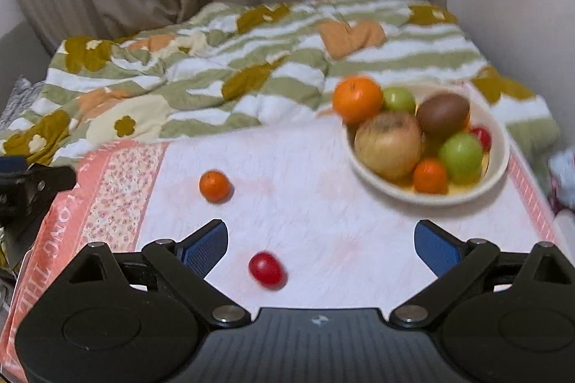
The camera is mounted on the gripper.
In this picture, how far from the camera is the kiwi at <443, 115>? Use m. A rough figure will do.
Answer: 0.30
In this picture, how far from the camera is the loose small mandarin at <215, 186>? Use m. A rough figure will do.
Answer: 0.33
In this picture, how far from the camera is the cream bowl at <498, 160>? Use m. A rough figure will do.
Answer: 0.31
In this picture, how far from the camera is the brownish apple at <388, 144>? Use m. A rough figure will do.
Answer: 0.30
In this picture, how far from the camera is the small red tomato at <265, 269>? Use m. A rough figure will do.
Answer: 0.26
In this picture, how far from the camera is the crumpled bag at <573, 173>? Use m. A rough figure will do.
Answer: 0.59
